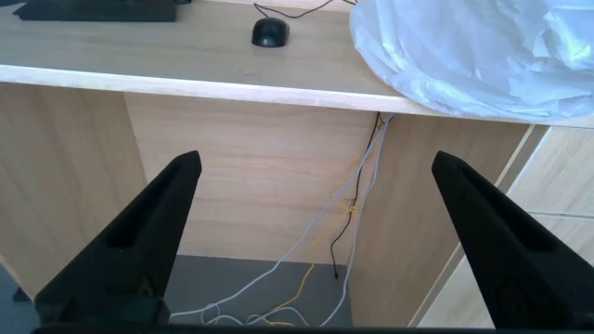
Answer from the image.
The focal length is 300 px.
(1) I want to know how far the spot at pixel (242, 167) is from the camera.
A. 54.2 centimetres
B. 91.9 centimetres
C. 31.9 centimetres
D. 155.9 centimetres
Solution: B
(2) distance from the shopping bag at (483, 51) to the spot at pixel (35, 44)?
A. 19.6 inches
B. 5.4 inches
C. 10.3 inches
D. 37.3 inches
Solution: A
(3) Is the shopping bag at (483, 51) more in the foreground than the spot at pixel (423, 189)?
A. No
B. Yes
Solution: B
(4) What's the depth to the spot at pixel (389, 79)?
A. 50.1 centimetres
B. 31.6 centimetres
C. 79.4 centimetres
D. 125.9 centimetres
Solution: B
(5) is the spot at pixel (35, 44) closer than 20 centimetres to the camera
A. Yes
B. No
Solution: B
